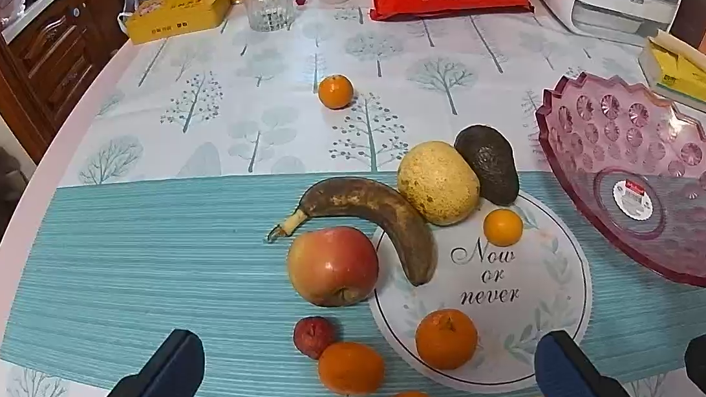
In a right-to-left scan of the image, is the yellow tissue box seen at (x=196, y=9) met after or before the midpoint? After
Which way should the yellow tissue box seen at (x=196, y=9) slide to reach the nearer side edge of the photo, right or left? Left
